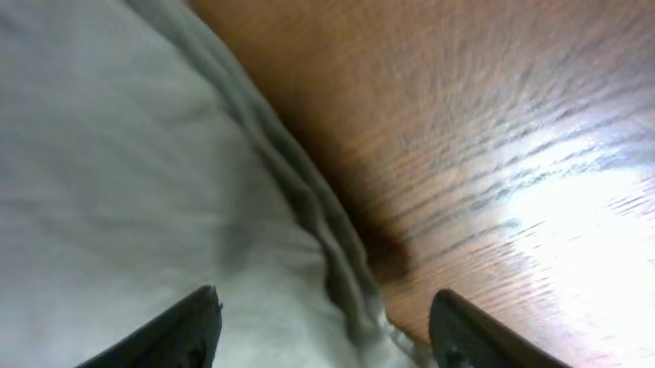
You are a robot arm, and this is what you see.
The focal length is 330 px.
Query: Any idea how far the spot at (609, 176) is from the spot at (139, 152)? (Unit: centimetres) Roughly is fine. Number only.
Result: 13
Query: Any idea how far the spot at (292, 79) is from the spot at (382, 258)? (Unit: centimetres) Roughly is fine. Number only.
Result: 6
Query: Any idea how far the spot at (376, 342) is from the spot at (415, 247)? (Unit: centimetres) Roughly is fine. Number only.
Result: 4
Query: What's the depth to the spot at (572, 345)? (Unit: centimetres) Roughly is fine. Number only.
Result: 11
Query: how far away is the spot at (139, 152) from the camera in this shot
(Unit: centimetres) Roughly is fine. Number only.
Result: 9
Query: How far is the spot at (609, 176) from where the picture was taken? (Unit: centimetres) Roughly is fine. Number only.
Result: 9
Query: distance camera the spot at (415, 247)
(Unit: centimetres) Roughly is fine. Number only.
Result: 10
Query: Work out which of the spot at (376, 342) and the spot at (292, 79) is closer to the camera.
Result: spot at (292, 79)
